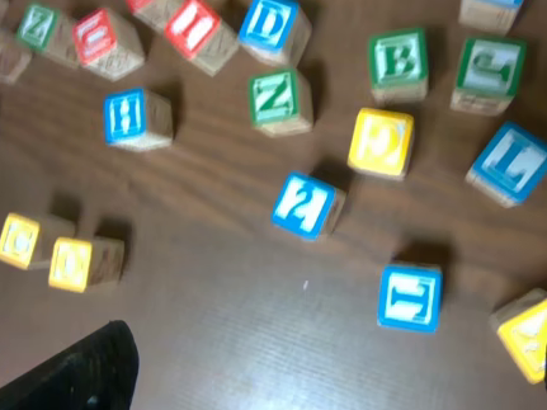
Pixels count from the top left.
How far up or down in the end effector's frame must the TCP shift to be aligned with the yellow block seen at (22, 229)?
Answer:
down: 6.4 cm
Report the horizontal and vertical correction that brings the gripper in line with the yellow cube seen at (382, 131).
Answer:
right: 2.7 cm, up: 1.0 cm
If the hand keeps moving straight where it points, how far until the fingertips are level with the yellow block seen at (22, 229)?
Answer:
roughly 16.5 cm
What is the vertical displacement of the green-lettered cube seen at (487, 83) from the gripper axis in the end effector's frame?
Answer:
up: 3.5 cm
